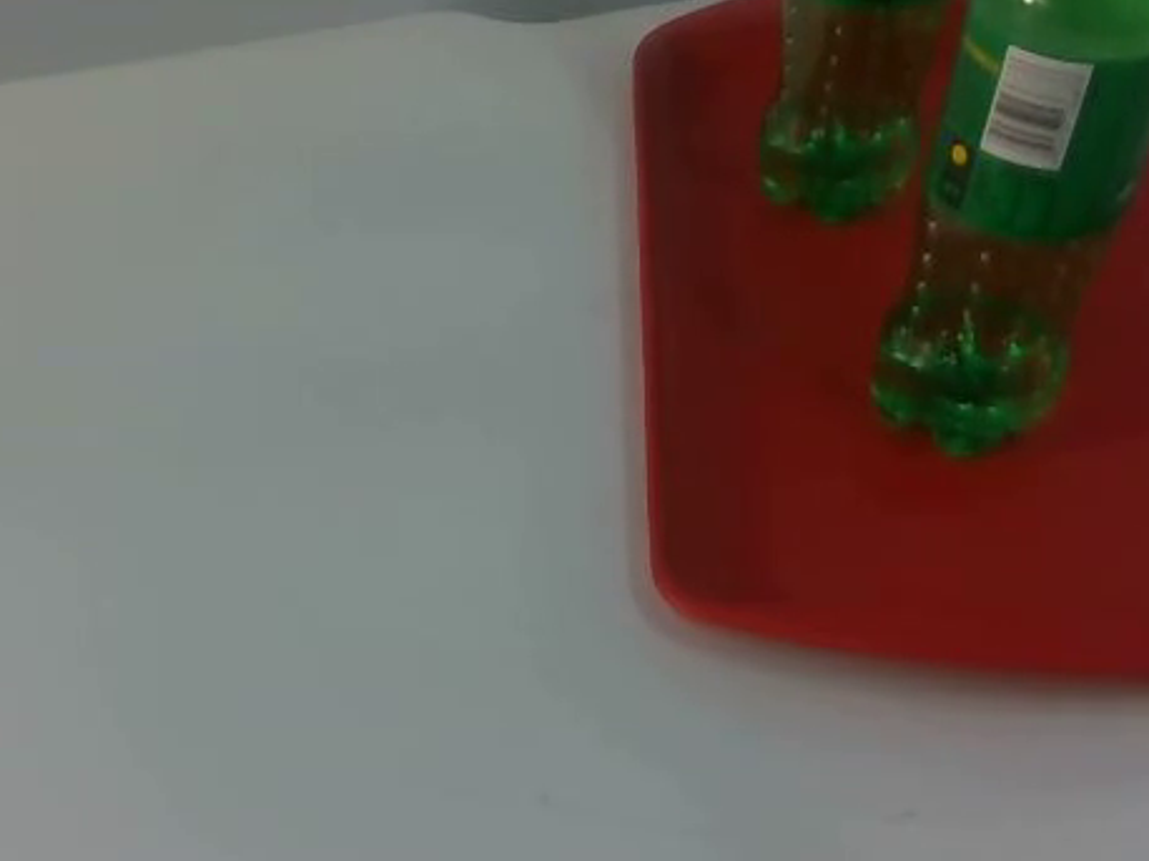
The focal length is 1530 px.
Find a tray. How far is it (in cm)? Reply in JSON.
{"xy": [819, 528], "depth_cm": 51.8}
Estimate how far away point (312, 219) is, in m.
0.644
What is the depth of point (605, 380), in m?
0.572
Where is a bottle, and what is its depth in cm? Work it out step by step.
Position in the image: (864, 26)
Edge pixels: (783, 77), (920, 97)
Apparent size = sqrt((920 - 783)**2 + (97 - 77)**2) = 138 px
True size ~ 5.1 cm
Depth = focal length * true size / apparent size = 1530 * 5.1 / 138 = 56.5 cm
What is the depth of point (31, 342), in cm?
60.3
